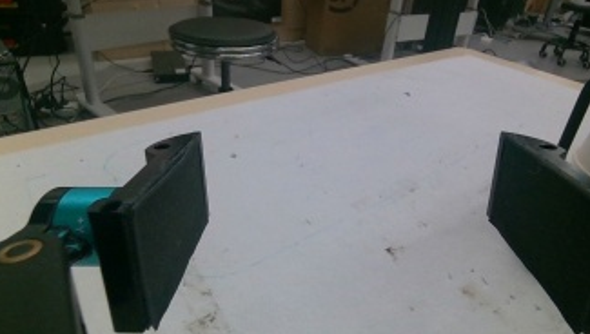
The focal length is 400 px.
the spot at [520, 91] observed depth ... 52.5 cm
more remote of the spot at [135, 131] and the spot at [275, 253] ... the spot at [135, 131]
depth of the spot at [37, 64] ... 214.6 cm
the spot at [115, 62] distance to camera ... 221.9 cm
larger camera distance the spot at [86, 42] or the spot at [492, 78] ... the spot at [86, 42]
